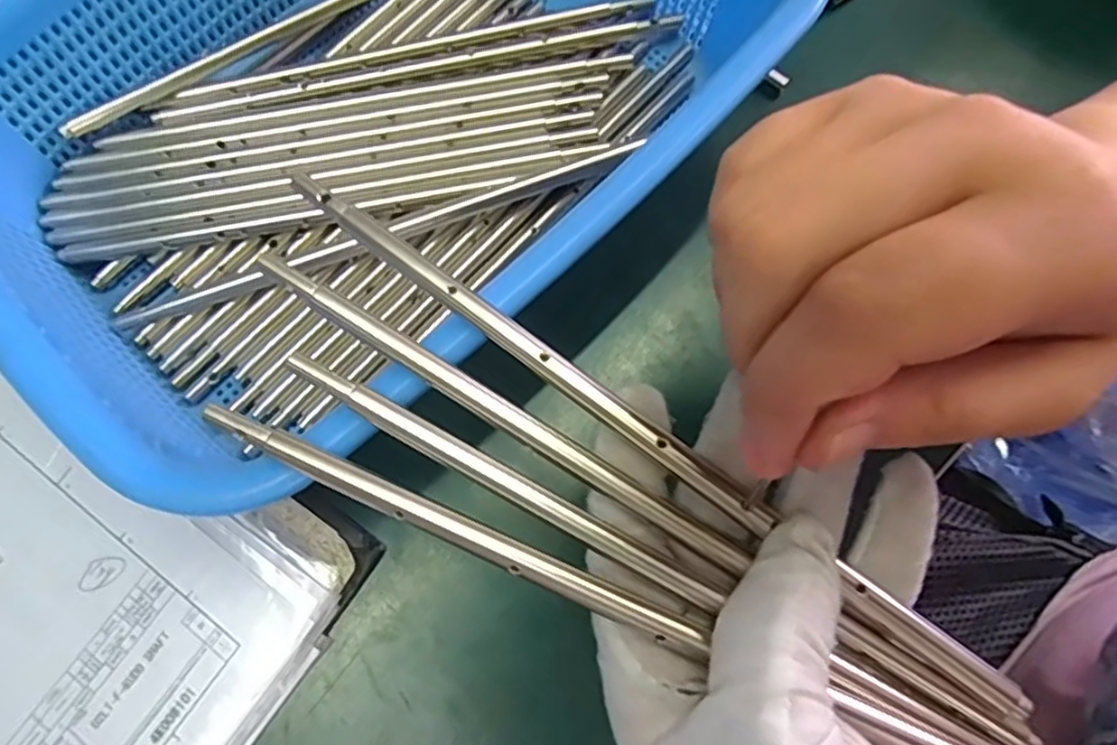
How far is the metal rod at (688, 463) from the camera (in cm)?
17.6
